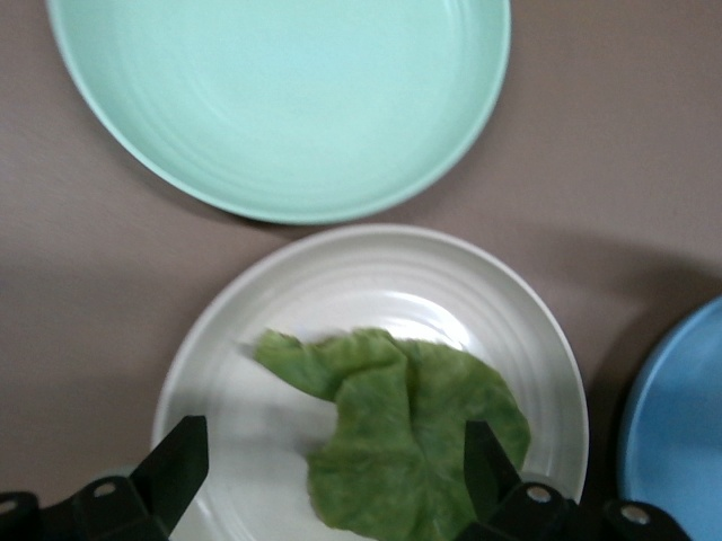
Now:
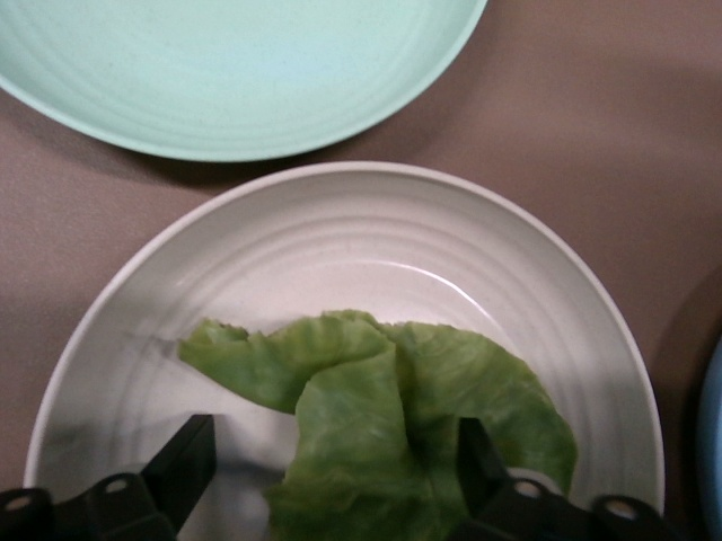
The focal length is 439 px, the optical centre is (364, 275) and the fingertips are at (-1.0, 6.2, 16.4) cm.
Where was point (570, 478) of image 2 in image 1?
[524, 457]
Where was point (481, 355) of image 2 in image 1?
[466, 367]
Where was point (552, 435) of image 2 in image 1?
[513, 426]
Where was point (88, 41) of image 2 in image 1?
[192, 117]
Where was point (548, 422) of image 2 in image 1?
[512, 416]
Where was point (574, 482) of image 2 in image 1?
[526, 459]
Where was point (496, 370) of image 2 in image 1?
[477, 377]
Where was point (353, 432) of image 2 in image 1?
[374, 417]
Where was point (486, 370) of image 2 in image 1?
[470, 377]
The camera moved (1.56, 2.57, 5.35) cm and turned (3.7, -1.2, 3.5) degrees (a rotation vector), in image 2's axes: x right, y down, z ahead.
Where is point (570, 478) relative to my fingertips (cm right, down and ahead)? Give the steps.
In image 1: (524, 457)
Lens distortion: small
Corrected for the turn = (524, 457) rotated by (-3.7, 1.2, -3.5) degrees = (551, 482)
Parallax in x = 551 - 570 = -19 px
Pixels from centre = 551 - 364 = 187 px
Depth = (focal length × move right - pixels from centre × move ahead) / parallax = (439 × 1.56 - 187 × 5.35) / (-19) = (684.84 - 1000.45) / (-19) = -315.61 / (-19) = 16.6 cm
Right of the camera ≈ 7.9 cm
Down from the camera ≈ 7.8 cm
From the fingertips = (right, down, depth) - fingertips = (7.9, 7.8, 16.6) - (-1.0, 6.2, 16.4) = (8.9, 1.6, 0.2) cm
Between the fingers? no
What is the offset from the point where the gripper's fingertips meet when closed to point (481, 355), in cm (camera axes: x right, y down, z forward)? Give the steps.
In image 1: (466, 367)
Lens distortion: small
Corrected for the turn = (466, 367) rotated by (-3.7, 1.2, -3.5) degrees = (484, 391)
Parallax in y = 391 - 355 = 36 px
Pixels from centre = 391 - 275 = 116 px
Depth = (focal length × move down - pixels from centre × move ahead) / parallax = (439 × 2.57 - 116 × 5.35) / 36 = (1128.23 - 620.6) / 36 = 507.63 / 36 = 14.1 cm
Right of the camera = (x - centre x) × depth / focal length = (481 - 364) × 14.1 / 439 = 3.8 cm
Down from the camera = (y - centre y) × depth / focal length = (355 - 275) × 14.1 / 439 = 2.6 cm
From the fingertips = (right, down, depth) - fingertips = (3.8, 2.6, 14.1) - (-1.0, 6.2, 16.4) = (4.8, -3.6, -2.3) cm
Between the fingers? no
